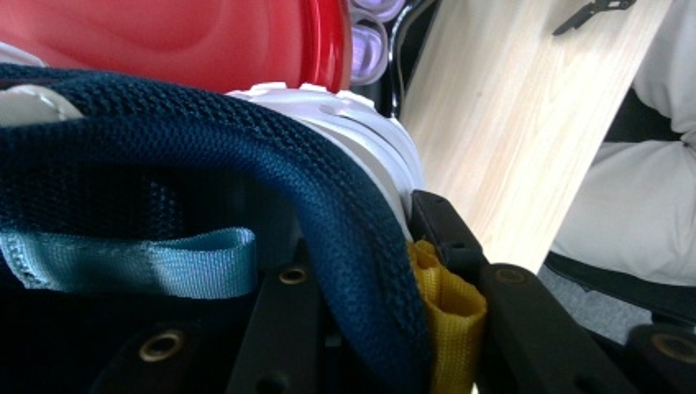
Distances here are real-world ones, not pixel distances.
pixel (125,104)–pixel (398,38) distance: 33.1cm
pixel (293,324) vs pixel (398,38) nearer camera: pixel (293,324)
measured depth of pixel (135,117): 6.4cm
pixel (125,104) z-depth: 6.4cm
